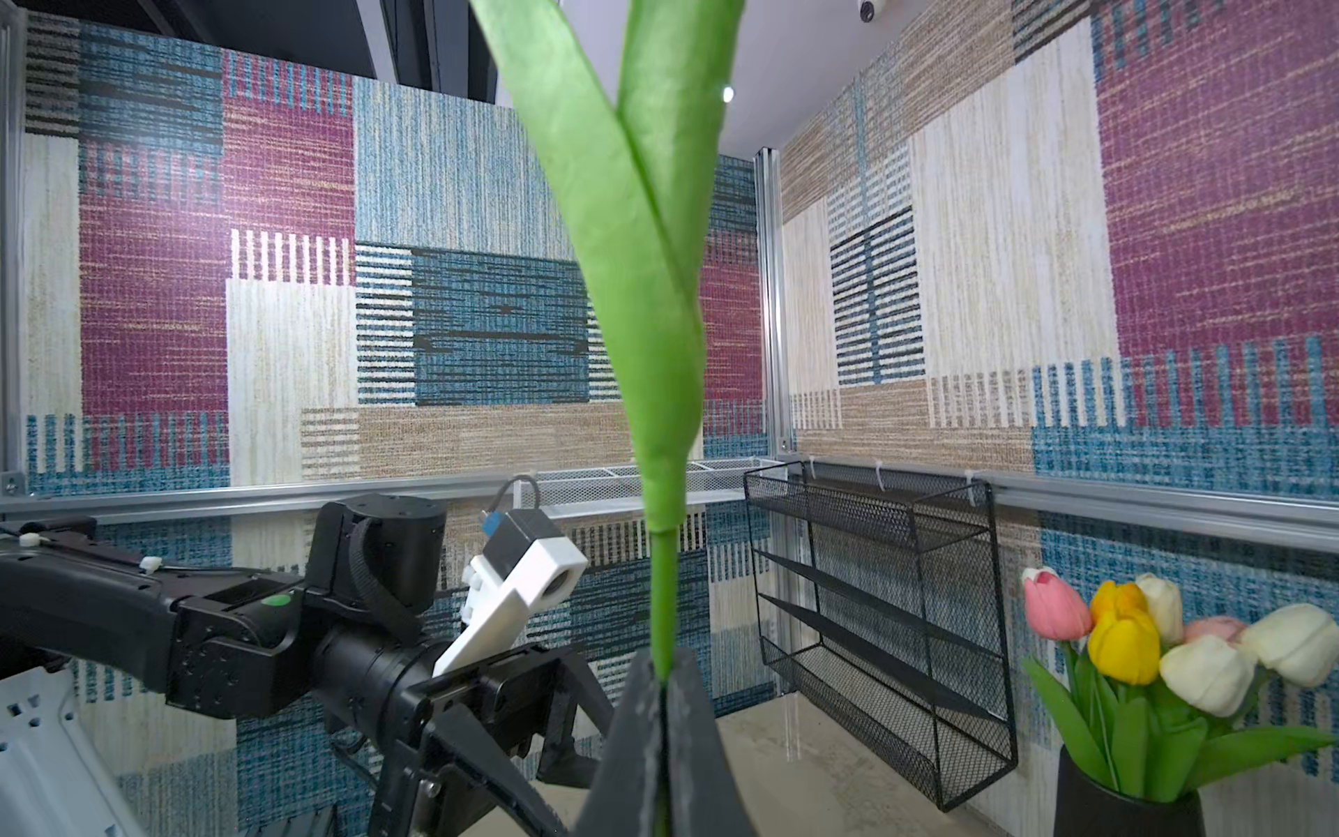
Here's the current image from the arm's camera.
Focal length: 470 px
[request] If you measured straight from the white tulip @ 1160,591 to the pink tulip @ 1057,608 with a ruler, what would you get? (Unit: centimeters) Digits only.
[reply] 7.7
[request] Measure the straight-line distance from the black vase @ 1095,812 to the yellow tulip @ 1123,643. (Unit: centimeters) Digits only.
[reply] 11.7
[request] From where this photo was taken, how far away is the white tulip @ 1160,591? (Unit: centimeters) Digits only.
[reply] 34.4
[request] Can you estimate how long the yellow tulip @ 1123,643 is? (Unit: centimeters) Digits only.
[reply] 4.7
